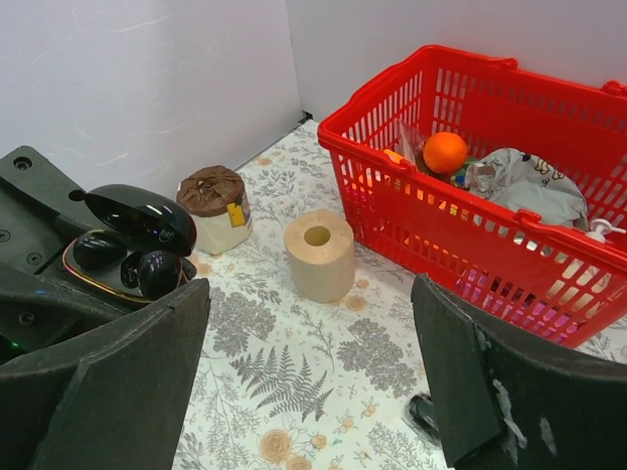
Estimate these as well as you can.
Who's closer to the camera, the spot at x=320, y=12 or the spot at x=334, y=440?
spot at x=334, y=440
Taking the spot at x=393, y=149 as the reference, how far behind it is the spot at x=266, y=174 in depth, in mm? Leave out the unit.
149
How much distance separates the camera from the spot at x=409, y=459, in mm? Leave out the unit.
485
The spot at x=144, y=105 — depth, in mm? Leave out the unit.
712
Please give distance of the spot at x=409, y=459 from the spot at x=334, y=440. Report lengths in mm. Leave out the unit.
95
